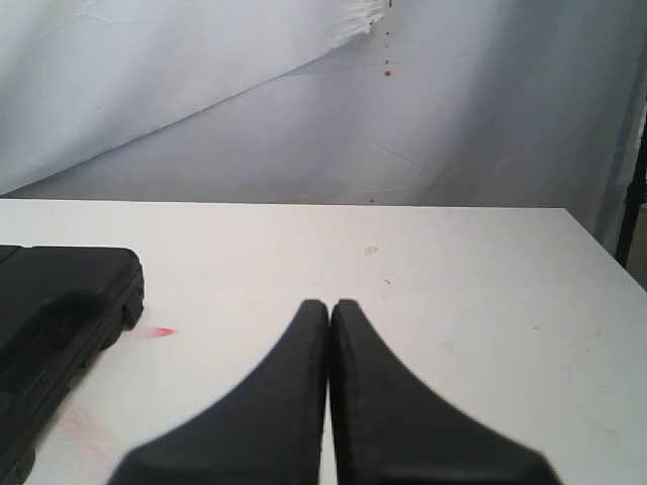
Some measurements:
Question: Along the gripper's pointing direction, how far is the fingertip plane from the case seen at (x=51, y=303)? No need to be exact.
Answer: 10 in

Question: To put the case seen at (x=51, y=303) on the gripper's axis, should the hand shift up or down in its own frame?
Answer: Down

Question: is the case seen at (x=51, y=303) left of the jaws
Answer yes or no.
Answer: Yes

